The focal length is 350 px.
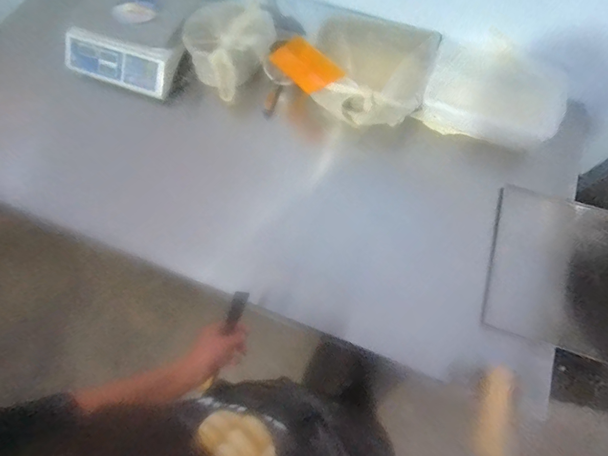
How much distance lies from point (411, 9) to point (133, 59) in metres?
0.854

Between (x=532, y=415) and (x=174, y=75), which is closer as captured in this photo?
(x=532, y=415)

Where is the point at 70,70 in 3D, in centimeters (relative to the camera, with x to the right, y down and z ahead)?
(-63.9, -43.4, 95.1)

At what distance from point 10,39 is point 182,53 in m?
0.468

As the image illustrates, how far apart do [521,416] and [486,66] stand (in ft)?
2.669

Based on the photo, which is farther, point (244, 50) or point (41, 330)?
point (244, 50)

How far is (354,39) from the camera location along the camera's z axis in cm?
84.0

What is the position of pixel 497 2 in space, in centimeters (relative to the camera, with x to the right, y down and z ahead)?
(57.4, -66.7, 98.8)

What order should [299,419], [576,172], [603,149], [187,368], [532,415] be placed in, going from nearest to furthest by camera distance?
1. [299,419]
2. [187,368]
3. [532,415]
4. [576,172]
5. [603,149]

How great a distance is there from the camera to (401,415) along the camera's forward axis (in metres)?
1.266

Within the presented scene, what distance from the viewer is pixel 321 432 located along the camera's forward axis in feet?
1.498

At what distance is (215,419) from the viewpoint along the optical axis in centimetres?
35.1

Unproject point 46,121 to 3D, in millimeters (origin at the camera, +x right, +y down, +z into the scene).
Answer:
(-755, -314, 1026)

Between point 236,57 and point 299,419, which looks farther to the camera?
point 236,57

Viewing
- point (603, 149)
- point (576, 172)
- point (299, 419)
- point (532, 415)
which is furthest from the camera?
point (603, 149)

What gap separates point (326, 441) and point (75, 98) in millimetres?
1115

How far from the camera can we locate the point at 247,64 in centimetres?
87.4

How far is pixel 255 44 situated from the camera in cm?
86.1

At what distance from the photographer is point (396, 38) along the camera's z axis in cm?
83.2

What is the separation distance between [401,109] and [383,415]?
1.083 metres

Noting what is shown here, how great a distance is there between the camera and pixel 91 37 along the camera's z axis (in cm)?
88.5

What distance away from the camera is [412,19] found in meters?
1.101

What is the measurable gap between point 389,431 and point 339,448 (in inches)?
37.23
